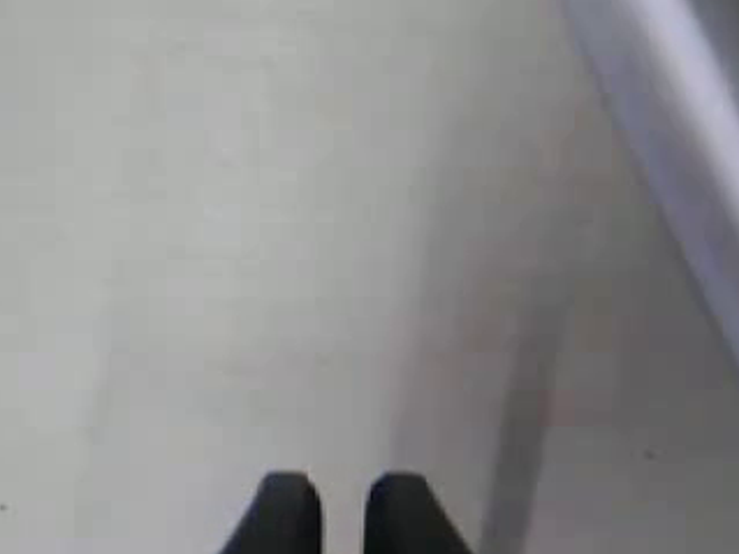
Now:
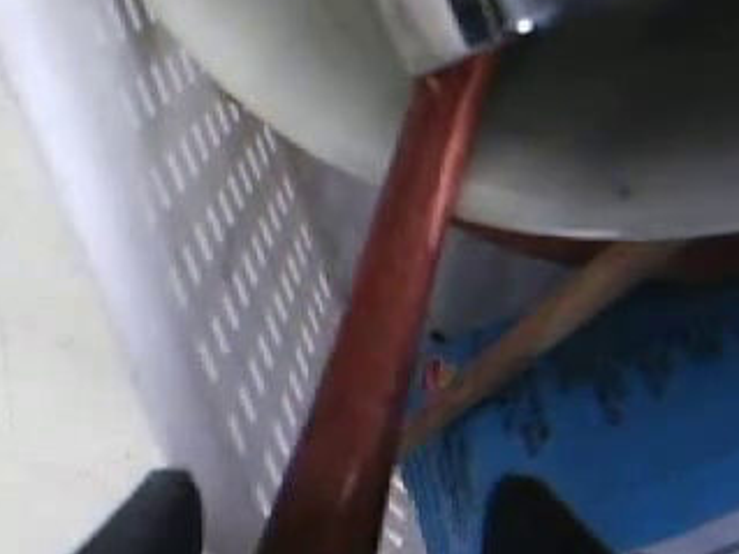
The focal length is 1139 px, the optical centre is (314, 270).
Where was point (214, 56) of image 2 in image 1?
out of view
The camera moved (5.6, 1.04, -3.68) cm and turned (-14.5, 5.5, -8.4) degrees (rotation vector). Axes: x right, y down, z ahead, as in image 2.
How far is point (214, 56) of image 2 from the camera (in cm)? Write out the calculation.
Match in image 1: out of view, so can't triangulate
Depth by eye ≈ 13.2 cm
